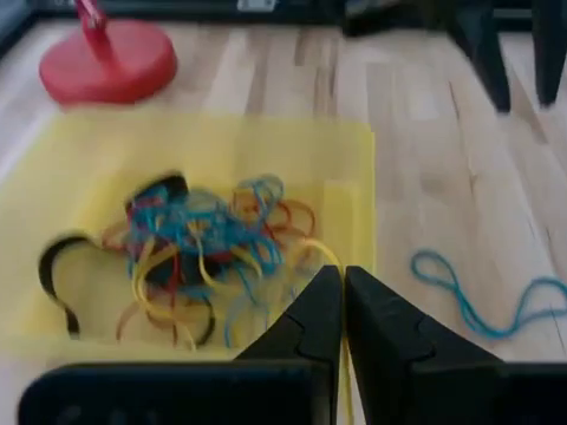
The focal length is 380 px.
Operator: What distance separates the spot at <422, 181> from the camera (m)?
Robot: The spot at <422, 181> has a depth from the camera of 0.337 m.
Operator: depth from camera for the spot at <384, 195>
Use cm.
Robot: The estimated depth of the spot at <384, 195> from the camera is 33.0 cm.
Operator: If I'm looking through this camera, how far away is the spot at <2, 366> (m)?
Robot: Looking through the camera, the spot at <2, 366> is about 0.259 m away.
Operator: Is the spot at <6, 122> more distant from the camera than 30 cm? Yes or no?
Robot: Yes
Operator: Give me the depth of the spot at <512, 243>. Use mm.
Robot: The depth of the spot at <512, 243> is 292 mm.
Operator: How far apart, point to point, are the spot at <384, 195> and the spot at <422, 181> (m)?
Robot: The distance of the spot at <384, 195> from the spot at <422, 181> is about 0.040 m.
